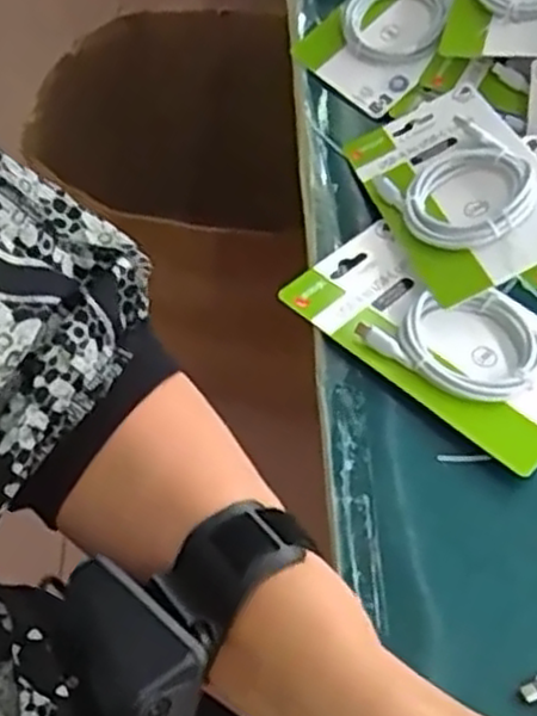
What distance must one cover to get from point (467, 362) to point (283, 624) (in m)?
0.22

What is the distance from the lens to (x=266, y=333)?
38.17 inches

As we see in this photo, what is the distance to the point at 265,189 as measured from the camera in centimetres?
128.2

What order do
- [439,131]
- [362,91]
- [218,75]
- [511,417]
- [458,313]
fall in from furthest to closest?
[218,75]
[362,91]
[439,131]
[458,313]
[511,417]

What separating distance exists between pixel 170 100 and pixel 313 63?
712mm

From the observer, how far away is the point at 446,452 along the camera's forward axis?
0.43 m

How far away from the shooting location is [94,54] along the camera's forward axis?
1.32 m

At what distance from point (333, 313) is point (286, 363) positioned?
482 mm

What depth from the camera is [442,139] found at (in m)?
0.54

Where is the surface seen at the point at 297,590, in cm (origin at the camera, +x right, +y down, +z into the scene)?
(1.1, 8.2, 29.3)

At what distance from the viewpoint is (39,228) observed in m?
0.35

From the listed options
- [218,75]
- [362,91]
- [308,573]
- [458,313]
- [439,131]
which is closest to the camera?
[308,573]

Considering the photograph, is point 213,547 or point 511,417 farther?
point 511,417

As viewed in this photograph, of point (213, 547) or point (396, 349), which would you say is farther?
point (396, 349)

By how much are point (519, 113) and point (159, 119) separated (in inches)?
33.57

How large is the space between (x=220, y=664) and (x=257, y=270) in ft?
2.28

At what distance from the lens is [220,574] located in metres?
0.30

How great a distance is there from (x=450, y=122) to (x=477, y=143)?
41 millimetres

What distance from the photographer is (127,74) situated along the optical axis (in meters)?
1.32

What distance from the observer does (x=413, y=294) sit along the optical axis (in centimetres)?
48.1

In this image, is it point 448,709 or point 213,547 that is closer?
point 448,709

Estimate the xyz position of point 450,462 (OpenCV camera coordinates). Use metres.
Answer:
(0.097, 0.056, 0.429)

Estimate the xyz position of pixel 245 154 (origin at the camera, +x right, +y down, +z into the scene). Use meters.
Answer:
(-0.033, -0.312, 1.272)
